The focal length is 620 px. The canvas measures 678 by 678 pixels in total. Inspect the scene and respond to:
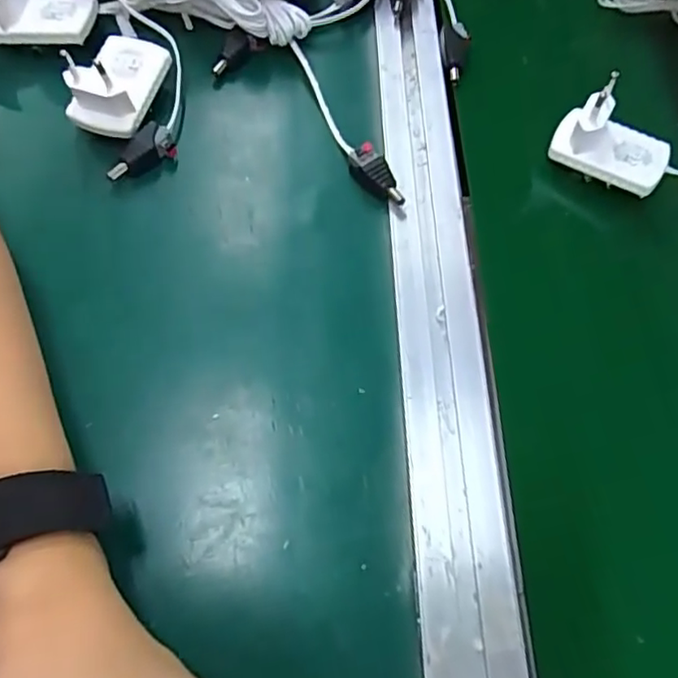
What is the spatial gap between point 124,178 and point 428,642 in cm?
26.1

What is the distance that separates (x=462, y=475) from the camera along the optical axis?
0.29m

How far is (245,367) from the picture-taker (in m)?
0.29

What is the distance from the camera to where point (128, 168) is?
1.059 feet

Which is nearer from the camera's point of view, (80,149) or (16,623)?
(16,623)

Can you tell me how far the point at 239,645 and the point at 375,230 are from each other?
197mm

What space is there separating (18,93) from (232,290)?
181mm

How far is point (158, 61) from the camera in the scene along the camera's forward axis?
33.1 cm

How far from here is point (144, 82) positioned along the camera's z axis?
32.6 cm

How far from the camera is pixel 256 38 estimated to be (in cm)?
35.8

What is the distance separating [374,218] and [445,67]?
0.12 meters

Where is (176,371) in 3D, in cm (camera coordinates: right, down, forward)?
(-7.6, 1.4, 29.2)

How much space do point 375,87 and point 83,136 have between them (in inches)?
6.68

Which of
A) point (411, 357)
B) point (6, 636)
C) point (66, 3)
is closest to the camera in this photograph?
point (6, 636)

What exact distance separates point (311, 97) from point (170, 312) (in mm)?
159

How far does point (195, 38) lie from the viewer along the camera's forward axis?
365mm

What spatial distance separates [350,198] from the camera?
0.33 m

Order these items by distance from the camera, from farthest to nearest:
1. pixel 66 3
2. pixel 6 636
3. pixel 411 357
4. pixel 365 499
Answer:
pixel 66 3
pixel 411 357
pixel 365 499
pixel 6 636

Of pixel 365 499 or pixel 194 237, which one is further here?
pixel 194 237

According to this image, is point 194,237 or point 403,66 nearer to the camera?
point 194,237

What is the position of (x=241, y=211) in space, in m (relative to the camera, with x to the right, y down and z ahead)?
(-0.051, -0.068, 0.322)

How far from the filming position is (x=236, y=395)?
28.9cm

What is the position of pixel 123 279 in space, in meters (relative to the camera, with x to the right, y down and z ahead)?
(-0.106, -0.030, 0.304)
